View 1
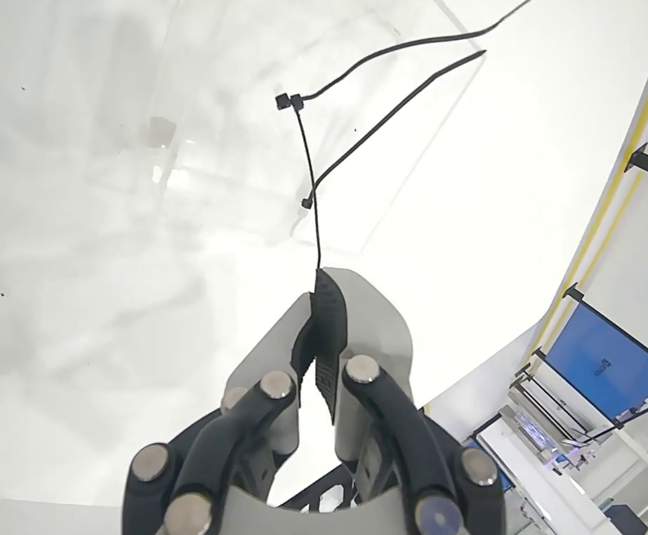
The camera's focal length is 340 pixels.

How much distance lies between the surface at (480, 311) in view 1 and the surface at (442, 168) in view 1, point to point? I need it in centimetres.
approximately 26.5cm

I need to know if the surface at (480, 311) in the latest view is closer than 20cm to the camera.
no

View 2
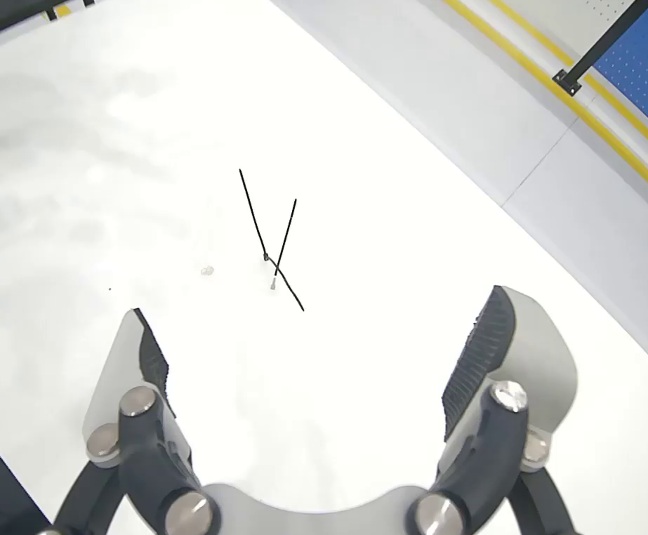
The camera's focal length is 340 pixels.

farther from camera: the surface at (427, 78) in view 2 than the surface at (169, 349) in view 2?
yes

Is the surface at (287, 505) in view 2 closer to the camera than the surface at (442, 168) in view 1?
no

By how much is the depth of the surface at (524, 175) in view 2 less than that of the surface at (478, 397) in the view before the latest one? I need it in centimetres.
234.8cm

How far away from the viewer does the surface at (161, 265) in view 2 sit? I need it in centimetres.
approximately 34.4cm

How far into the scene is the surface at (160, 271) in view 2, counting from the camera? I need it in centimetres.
approximately 34.2cm

